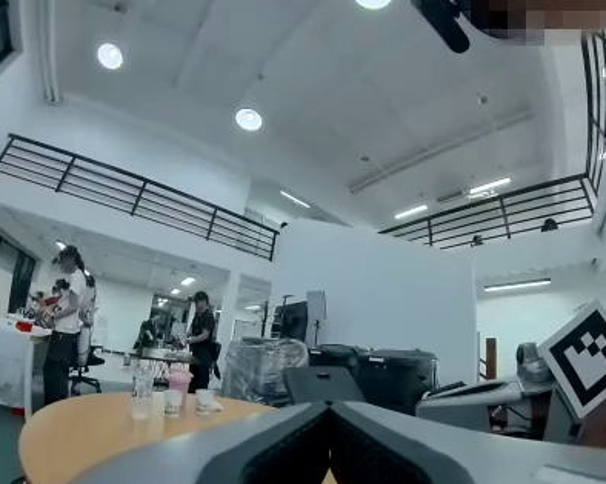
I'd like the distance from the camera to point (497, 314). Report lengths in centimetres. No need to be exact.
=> Around 338 centimetres.
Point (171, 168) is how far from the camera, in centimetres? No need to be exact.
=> Around 464 centimetres.
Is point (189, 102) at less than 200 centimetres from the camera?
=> No.
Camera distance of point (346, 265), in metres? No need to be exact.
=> Around 3.36 metres.
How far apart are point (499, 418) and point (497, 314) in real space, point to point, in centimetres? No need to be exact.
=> Around 494 centimetres.
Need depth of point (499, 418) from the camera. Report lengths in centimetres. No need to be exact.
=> Around 12 centimetres.
